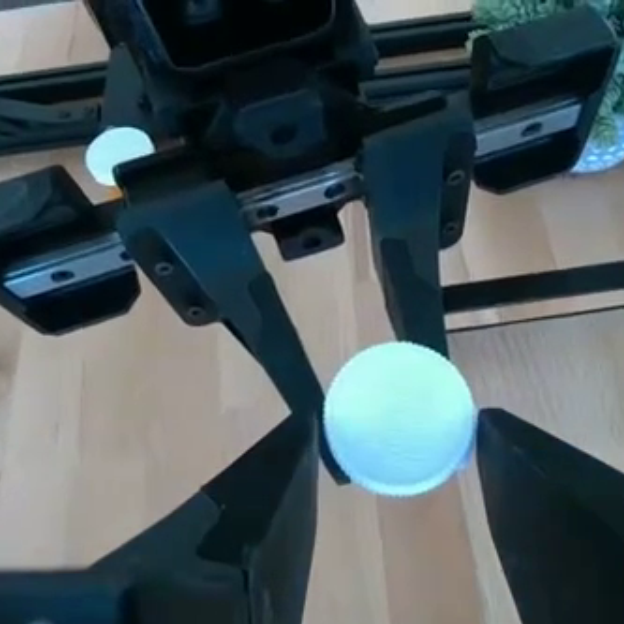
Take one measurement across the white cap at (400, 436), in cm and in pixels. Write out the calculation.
Real span ≈ 2.7 cm
Edges: (400, 341), (400, 495)
Apparent span = 495 - 341 = 154 px
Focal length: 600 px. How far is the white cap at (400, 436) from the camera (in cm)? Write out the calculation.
Depth = focal length × real span / apparent span = 600 × 2.7 / 154 = 10.5 cm
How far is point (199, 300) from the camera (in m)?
0.177
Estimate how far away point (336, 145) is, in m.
0.180
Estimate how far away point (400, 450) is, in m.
0.104
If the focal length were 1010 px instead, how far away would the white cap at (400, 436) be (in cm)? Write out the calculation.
Depth = focal length × real span / apparent span = 1010 × 2.7 / 154 = 17.7 cm
